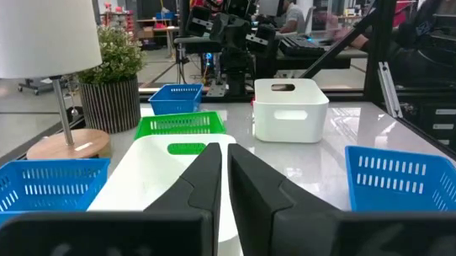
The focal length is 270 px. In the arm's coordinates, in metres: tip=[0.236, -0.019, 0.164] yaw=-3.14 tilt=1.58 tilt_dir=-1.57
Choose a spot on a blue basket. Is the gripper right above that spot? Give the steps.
Blue basket: at (33, 184)
Spot straight below the gripper: below the image
Error right in the image ≈ -0.267 m
Error up in the image ≈ 0.243 m
Image right, in the arm's axes = (cos(yaw), sin(yaw)) = (cos(-3.14), sin(-3.14)) = (-1.000, -0.002)
Image up, in the arm's axes = (-sin(yaw), cos(yaw)) = (0.002, -1.000)
Move = error right × image right + error up × image up = -0.267 × (-1.000, -0.002) + 0.243 × (0.002, -1.000) = (0.267, -0.242) m
New position = tip + move = (0.236, -0.019) + (0.267, -0.242) = (0.503, -0.261) m
Distance to move = √(0.267² + (-0.242)²) = 0.360 m
Lined up (within 0.02 m)? 0.360 ≥ 0.02, so no
